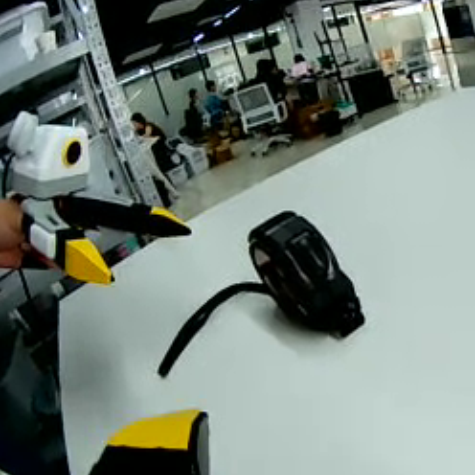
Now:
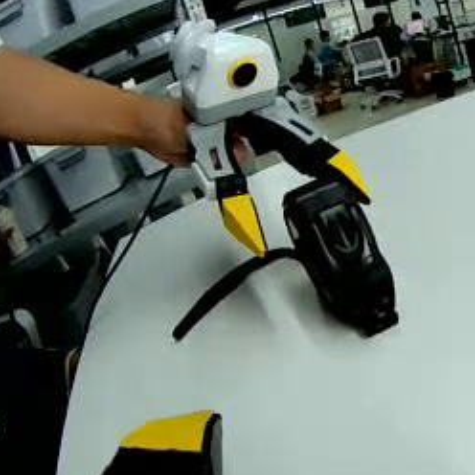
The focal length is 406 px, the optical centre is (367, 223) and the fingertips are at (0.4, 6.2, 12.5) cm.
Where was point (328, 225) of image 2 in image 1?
[300, 249]
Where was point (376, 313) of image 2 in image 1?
[346, 316]
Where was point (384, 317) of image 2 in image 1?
[354, 317]
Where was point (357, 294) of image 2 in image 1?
[327, 303]
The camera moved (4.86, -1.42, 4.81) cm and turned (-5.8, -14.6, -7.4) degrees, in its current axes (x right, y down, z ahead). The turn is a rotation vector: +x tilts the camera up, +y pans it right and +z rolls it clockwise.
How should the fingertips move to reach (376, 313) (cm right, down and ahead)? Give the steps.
In image 1: (346, 316)
Lens distortion: small
Corrected for the turn = (346, 316) rotated by (5.8, 14.6, 7.4) degrees = (441, 278)
Disparity in x = 441 - 376 = 65 px
Pixels from centre = 441 - 367 = 74 px
Depth = (focal length · move right - pixels from centre · move ahead) / disparity = (406 · 4.86 - 74 · 4.81) / 65 = (1973.16 - 355.94) / 65 = 1617.22 / 65 = 24.9 cm
Right of the camera = (x - centre x) · depth / focal length = (376 - 367) · 24.9 / 406 = 0.6 cm
Down from the camera = (y - centre y) · depth / focal length = (313 - 223) · 24.9 / 406 = 5.5 cm
Offset = (right, down, depth) - fingertips = (0.6, 5.5, 24.9) - (0.4, 6.2, 12.5) = (0.2, -0.7, 12.4) cm
If I closed now, would that point be between the fingertips? no
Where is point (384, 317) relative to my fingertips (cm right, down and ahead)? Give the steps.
In image 1: (354, 317)
Lens distortion: small
Corrected for the turn = (354, 317) rotated by (5.8, 14.6, 7.4) degrees = (449, 280)
Disparity in x = 449 - 384 = 65 px
Pixels from centre = 449 - 367 = 82 px
Depth = (focal length · move right - pixels from centre · move ahead) / disparity = (406 · 4.86 - 82 · 4.81) / 65 = (1973.16 - 394.42) / 65 = 1578.74 / 65 = 24.3 cm
Right of the camera = (x - centre x) · depth / focal length = (384 - 367) · 24.3 / 406 = 1.0 cm
Down from the camera = (y - centre y) · depth / focal length = (317 - 223) · 24.3 / 406 = 5.6 cm
Offset = (right, down, depth) - fingertips = (1.0, 5.6, 24.3) - (0.4, 6.2, 12.5) = (0.6, -0.6, 11.8) cm
If I closed now, would that point be between the fingertips? no
